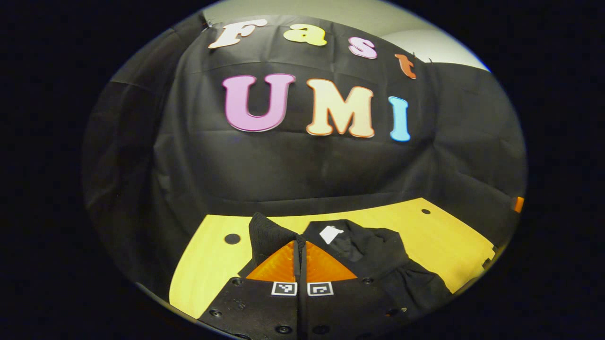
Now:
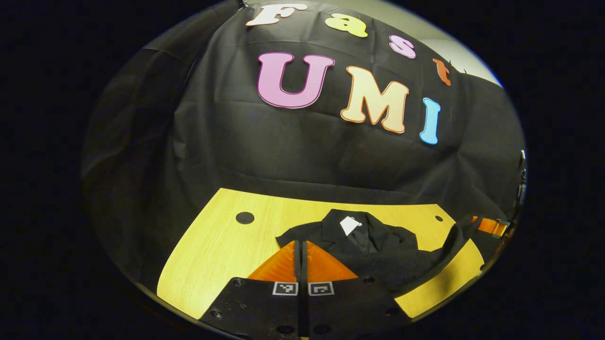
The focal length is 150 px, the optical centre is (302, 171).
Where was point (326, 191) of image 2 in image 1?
[308, 204]
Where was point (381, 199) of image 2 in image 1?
[363, 203]
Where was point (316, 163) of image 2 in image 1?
[293, 179]
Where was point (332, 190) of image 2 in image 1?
[313, 203]
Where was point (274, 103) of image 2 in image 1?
[244, 128]
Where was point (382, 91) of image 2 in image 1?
[345, 99]
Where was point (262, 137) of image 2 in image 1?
[237, 161]
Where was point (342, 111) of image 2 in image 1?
[308, 127]
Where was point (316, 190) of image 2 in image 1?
[298, 204]
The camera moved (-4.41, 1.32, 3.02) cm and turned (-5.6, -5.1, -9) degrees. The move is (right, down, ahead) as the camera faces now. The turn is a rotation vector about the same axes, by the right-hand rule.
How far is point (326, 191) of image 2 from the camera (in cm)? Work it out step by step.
Match in image 1: (308, 204)
Lens distortion: small
Without the rotation = (308, 204) rotated by (5.6, 5.1, 9) degrees = (317, 191)
Parallax in x = 317 − 326 = -9 px, too small to triangulate
Estimated depth ≈ 68.2 cm
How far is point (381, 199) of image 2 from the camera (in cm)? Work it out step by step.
Match in image 1: (363, 203)
Lens distortion: too large to triangulate
Estimated depth ≈ 73.2 cm
